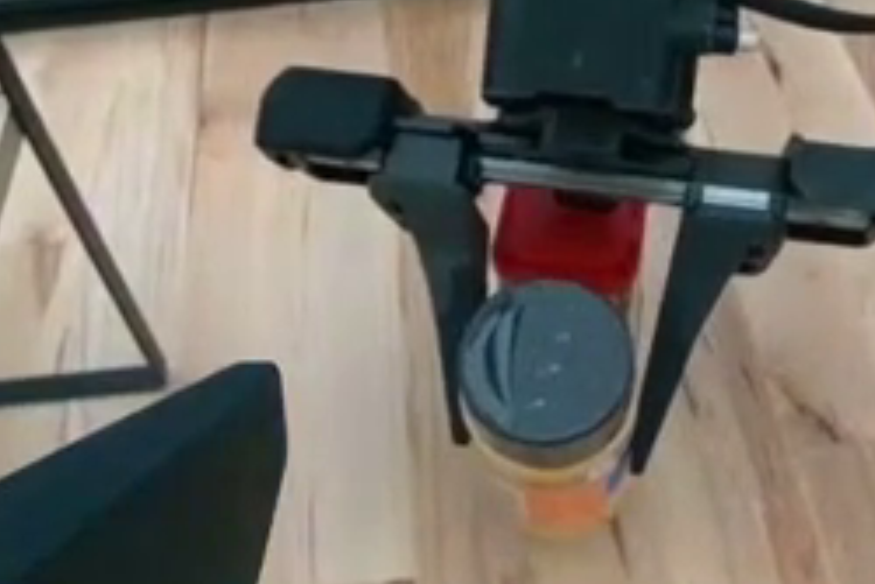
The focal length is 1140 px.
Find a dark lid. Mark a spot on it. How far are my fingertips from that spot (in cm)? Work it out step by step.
Where the fingertips would meet: pixel (667, 412), depth ≈ 11.0 cm
Dark lid: pixel (547, 337), depth ≈ 28.7 cm
Ahead = object depth − fingertip depth = 28.7 − 11.0 = 17.7 cm
Right of the fingertips ≈ -1.4 cm
Down from the fingertips ≈ 1.2 cm
Distance = √(ahead² + right² + down²) = √(17.7² + (-1.4)² + 1.2²) = 17.8 cm
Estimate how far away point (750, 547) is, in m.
0.381
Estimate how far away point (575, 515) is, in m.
0.346
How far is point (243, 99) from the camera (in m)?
0.537
